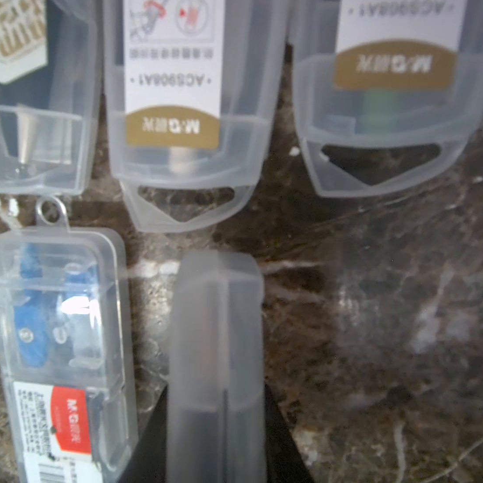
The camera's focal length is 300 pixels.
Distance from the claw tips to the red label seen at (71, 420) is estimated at 4.9 cm.
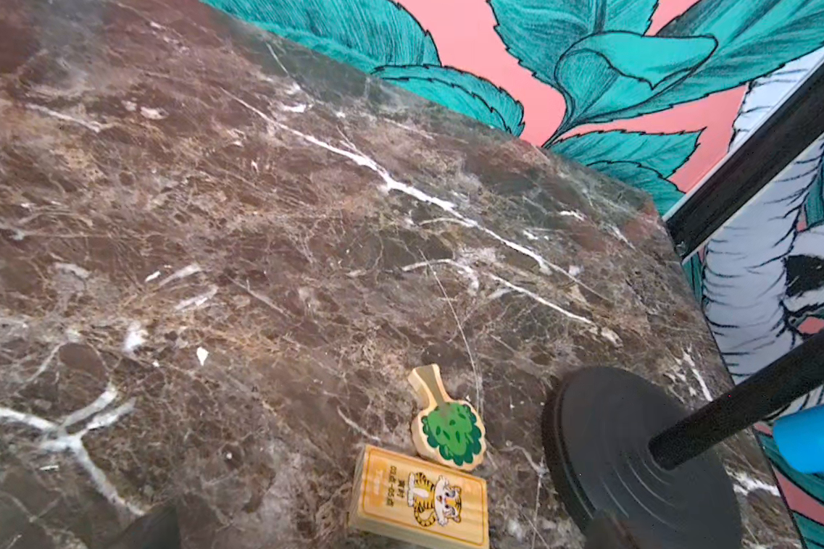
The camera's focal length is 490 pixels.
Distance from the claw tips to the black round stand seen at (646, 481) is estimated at 22.7 cm.
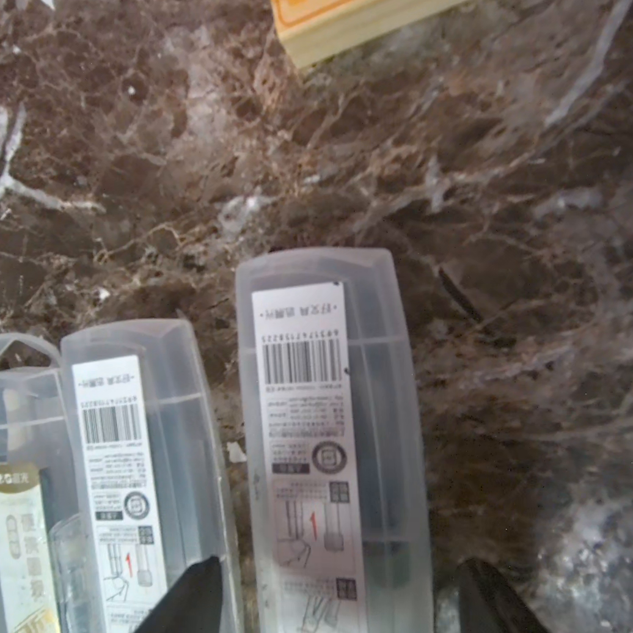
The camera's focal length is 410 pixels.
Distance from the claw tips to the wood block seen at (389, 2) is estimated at 12.9 cm.
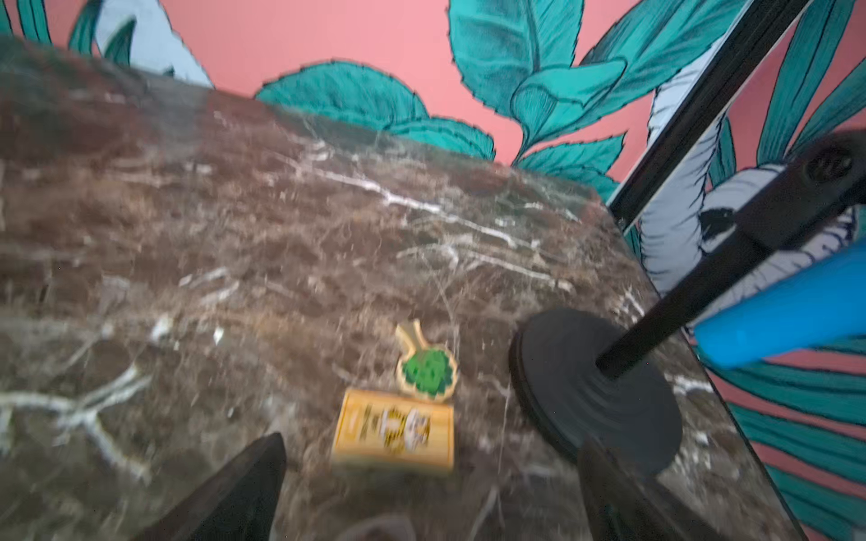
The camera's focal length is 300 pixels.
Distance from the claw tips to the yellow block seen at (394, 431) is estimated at 6.7 cm.
